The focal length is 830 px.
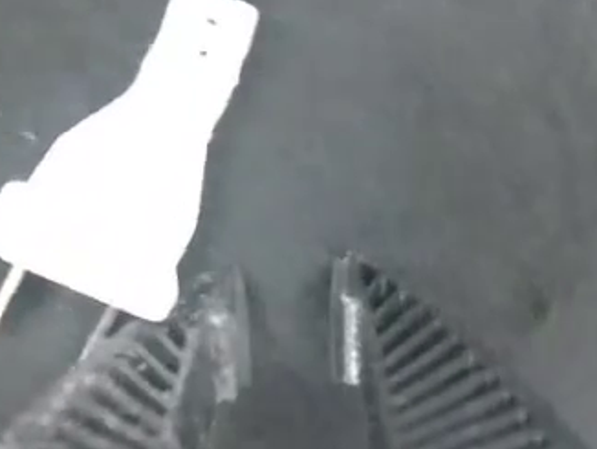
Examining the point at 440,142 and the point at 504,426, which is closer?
the point at 504,426

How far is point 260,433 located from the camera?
12.6cm

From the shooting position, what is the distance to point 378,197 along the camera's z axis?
0.384 feet

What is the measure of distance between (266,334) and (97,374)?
2.8 centimetres

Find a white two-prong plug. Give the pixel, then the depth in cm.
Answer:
[125, 200], 10.8 cm

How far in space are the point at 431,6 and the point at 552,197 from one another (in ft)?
0.116

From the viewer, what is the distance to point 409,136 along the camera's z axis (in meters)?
0.115

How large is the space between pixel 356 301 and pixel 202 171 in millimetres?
27

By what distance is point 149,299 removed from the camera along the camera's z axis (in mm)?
114

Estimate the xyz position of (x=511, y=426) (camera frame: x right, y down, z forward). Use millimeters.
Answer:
(24, 22, 94)

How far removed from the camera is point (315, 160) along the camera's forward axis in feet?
0.370

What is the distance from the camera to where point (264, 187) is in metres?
0.112

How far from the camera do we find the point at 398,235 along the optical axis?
12.0cm

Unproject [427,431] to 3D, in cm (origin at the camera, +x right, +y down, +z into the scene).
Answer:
(1.4, 2.3, 9.3)

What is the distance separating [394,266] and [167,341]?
3.5 centimetres

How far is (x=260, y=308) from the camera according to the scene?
0.390 ft

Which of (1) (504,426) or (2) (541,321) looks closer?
(1) (504,426)

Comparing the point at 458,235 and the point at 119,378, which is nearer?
the point at 119,378
